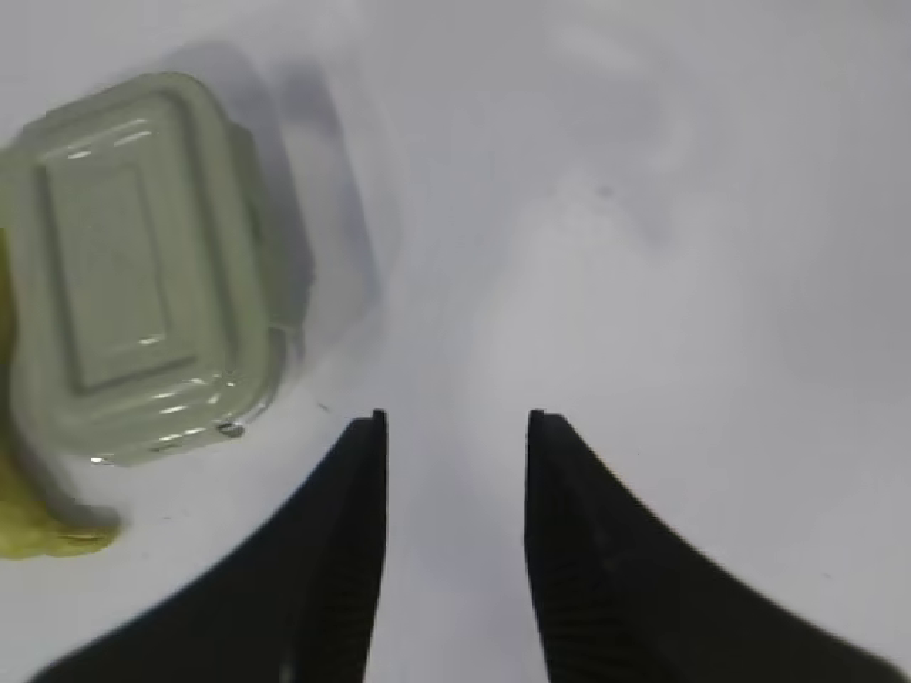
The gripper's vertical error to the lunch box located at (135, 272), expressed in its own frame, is 2.2 centimetres down.
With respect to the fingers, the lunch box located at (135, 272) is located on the left.
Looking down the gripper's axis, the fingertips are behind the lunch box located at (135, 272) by 15.2 centimetres.
